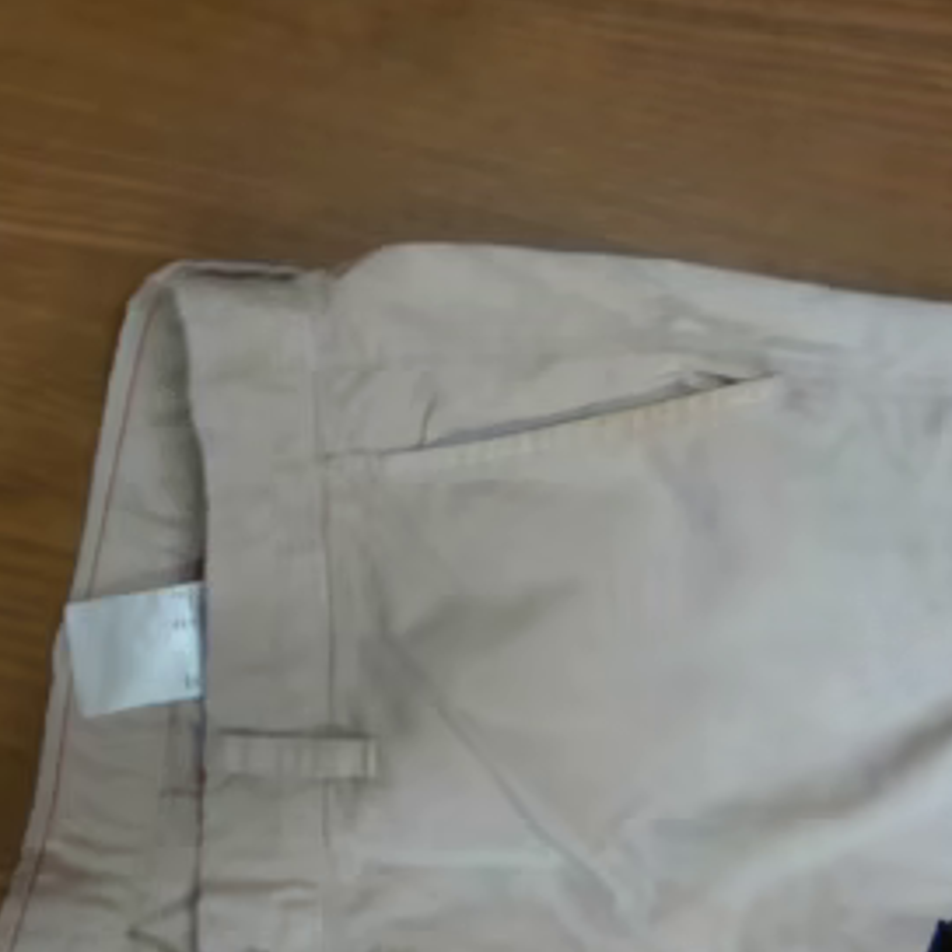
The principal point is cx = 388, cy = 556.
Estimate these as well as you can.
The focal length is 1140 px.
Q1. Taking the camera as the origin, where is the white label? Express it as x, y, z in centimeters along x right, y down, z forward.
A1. (-8.1, 2.6, 37.3)

